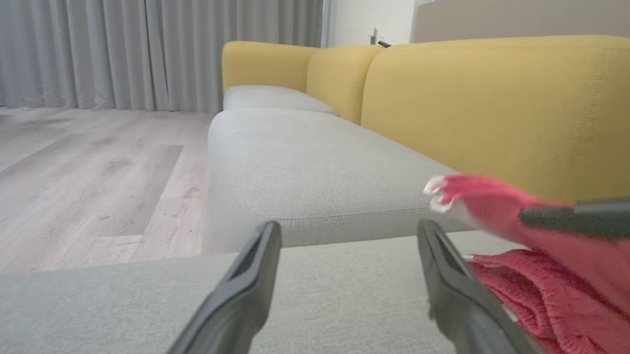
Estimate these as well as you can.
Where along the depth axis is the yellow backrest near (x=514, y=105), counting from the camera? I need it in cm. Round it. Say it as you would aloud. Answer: seventy-four centimetres
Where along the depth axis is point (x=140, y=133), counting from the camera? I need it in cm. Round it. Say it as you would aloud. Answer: two hundred forty-seven centimetres
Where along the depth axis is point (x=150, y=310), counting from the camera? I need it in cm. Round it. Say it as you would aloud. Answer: twenty-seven centimetres
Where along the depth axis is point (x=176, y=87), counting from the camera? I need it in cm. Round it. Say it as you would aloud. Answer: three hundred forty centimetres
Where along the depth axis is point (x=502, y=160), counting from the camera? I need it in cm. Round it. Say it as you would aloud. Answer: seventy-seven centimetres
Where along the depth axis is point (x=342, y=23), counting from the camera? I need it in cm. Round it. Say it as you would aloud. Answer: two hundred ninety-four centimetres
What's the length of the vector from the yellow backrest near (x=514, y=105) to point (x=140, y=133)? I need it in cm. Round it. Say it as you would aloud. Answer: two hundred thirty-eight centimetres
